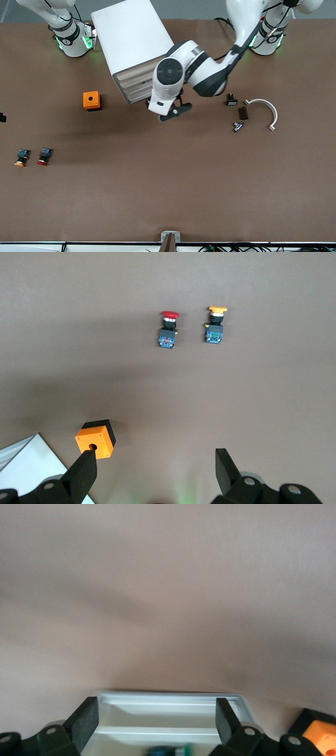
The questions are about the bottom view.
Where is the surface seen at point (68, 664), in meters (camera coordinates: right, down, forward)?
(-0.196, 0.061, 0.393)

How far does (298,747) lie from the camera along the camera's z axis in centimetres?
9.2

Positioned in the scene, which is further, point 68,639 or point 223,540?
point 68,639

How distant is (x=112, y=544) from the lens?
1.007 ft

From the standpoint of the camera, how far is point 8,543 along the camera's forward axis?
0.312m

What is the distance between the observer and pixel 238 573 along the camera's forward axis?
0.317m

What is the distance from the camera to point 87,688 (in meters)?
0.415

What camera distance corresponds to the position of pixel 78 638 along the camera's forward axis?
1.217 feet

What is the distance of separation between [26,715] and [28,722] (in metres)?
0.022

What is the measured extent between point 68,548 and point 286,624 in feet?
1.240

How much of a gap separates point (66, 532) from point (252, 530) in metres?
0.275

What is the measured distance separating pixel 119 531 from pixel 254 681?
356mm

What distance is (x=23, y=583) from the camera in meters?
0.335

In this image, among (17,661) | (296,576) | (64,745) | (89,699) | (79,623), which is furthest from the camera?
(17,661)

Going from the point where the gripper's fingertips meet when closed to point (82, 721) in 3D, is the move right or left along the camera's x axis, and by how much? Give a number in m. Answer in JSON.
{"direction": "left", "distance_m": 0.043}

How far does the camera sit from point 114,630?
36.2 centimetres

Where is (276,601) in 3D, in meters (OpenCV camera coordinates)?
(0.176, -0.050, 0.332)

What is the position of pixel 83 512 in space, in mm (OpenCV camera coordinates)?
(-125, -174, 292)

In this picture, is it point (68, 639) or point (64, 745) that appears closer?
point (64, 745)

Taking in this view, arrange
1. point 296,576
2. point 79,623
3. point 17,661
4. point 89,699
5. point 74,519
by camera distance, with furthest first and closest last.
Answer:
point 17,661, point 79,623, point 296,576, point 74,519, point 89,699

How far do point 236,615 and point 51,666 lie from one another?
1.187ft

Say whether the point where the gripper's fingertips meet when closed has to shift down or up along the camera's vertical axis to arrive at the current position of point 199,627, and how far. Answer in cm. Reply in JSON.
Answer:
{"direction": "up", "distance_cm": 7.1}

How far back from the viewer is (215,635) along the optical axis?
35.9 centimetres

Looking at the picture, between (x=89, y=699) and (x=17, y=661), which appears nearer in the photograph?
(x=89, y=699)

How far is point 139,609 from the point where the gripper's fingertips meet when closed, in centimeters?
21.2

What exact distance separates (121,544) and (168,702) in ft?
0.952

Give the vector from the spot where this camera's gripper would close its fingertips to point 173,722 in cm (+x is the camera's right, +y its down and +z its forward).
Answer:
(1.7, 11.8, 24.2)
